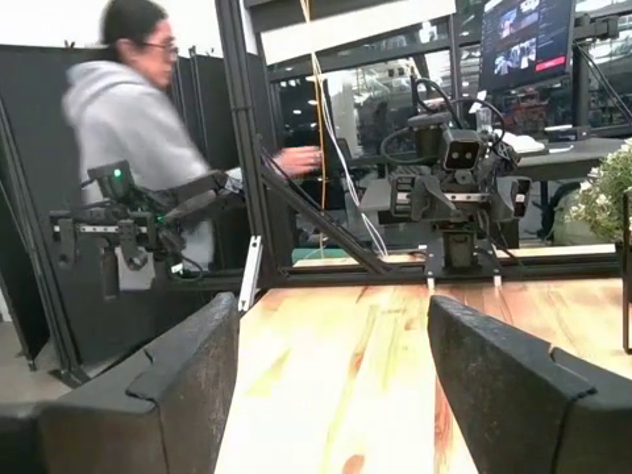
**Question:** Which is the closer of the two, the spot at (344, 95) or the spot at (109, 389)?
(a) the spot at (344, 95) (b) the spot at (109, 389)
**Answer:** (b) the spot at (109, 389)

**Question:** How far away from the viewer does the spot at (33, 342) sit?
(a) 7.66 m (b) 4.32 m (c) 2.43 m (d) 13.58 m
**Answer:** (c) 2.43 m

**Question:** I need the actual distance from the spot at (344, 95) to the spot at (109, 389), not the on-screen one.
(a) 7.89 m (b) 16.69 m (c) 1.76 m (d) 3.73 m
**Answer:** (d) 3.73 m

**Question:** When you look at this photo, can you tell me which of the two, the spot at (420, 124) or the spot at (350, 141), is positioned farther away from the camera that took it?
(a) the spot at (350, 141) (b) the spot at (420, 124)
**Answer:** (a) the spot at (350, 141)

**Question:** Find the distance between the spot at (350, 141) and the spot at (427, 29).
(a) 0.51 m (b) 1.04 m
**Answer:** (b) 1.04 m

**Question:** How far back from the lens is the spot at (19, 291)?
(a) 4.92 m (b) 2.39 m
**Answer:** (b) 2.39 m

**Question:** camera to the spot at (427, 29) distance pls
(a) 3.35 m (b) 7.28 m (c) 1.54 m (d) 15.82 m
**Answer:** (a) 3.35 m

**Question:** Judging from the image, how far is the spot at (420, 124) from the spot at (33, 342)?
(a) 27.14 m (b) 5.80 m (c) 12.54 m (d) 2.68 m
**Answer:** (d) 2.68 m

